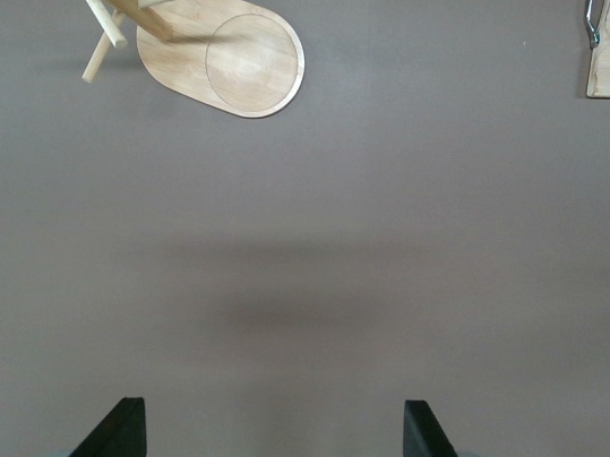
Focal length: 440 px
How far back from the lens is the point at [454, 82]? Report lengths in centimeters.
57.9

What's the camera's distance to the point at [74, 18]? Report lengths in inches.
22.2

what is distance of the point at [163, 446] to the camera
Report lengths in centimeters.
68.6

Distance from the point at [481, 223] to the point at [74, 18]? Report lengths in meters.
0.605

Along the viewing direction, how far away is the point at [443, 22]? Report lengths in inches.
22.2

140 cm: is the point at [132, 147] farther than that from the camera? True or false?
false

